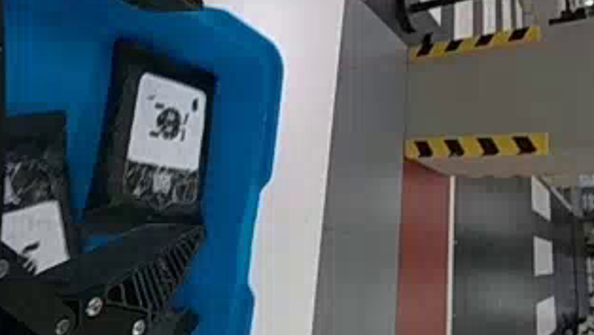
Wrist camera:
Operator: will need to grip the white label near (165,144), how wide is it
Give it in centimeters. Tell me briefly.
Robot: Width-wise, the white label near (165,144) comes in at 5.4 cm.
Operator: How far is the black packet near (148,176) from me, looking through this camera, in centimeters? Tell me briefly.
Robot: Relative to the camera, the black packet near (148,176) sits at a depth of 29.1 cm.
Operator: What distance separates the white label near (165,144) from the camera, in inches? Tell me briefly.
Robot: The depth of the white label near (165,144) is 12.1 in.
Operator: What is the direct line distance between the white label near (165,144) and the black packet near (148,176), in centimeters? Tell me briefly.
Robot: Straight-line distance, the white label near (165,144) to the black packet near (148,176): 2.8 cm.
